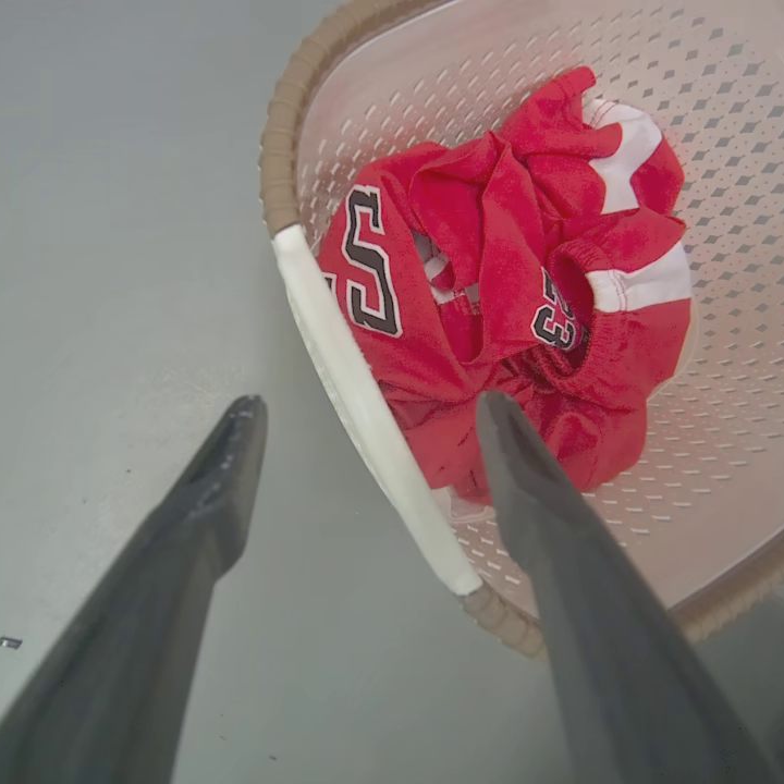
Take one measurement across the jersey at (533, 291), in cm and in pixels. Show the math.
Actual size ≈ 20.4 cm
Edge pixels: (464, 144), (619, 473)
Size in pixels = √((619 − 464)² + (473 − 144)²) = 364 px
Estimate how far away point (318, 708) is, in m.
0.30
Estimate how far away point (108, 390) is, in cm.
29.9
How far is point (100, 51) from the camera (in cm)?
31.2
